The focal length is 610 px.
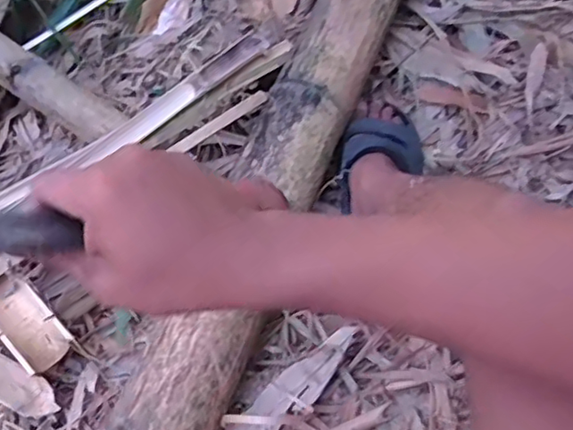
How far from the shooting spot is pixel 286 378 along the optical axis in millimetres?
691

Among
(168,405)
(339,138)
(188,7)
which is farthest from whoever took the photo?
(188,7)

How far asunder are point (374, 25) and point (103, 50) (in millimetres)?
439

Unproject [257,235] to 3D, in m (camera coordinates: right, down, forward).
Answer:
(-0.015, 0.010, 0.300)

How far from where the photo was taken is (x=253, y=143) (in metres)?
0.77

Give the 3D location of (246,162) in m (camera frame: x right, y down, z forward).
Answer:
(-0.050, -0.065, 0.756)

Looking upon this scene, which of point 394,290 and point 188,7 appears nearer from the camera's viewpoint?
point 394,290

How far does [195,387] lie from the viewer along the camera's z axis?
641mm

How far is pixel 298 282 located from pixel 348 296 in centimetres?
2.6

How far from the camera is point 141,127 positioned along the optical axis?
831 millimetres

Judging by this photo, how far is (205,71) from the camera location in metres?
0.85

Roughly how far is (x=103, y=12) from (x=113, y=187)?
844 millimetres

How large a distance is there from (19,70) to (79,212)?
2.125ft

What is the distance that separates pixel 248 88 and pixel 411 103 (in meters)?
0.24

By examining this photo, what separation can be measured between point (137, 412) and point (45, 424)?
0.17m

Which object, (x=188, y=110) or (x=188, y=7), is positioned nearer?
(x=188, y=110)

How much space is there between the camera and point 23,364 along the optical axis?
721 mm

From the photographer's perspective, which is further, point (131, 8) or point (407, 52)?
point (131, 8)

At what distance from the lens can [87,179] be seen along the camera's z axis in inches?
11.38

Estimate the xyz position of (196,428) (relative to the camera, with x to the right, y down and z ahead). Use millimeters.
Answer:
(-97, 230, 644)

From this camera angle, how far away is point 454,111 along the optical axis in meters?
0.85

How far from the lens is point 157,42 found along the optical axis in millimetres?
987

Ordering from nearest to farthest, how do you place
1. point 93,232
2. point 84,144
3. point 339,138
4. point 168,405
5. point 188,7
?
point 93,232 → point 168,405 → point 339,138 → point 84,144 → point 188,7
